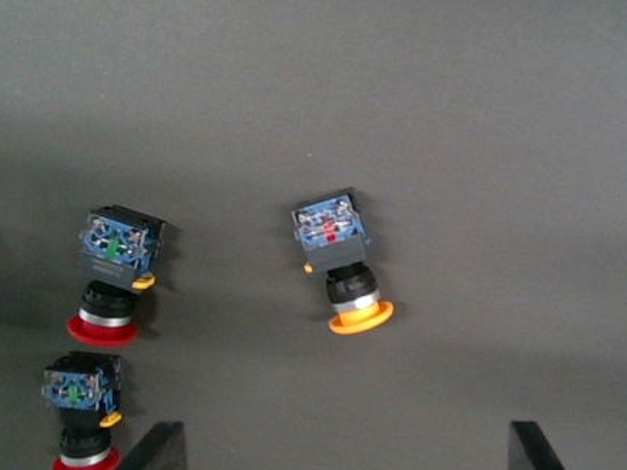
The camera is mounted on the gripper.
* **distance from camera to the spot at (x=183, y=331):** 36 centimetres.
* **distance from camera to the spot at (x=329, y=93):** 31 centimetres.
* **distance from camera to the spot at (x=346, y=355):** 35 centimetres.
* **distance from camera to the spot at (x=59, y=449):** 40 centimetres.
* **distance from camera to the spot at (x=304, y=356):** 36 centimetres.
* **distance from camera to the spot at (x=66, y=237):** 36 centimetres.
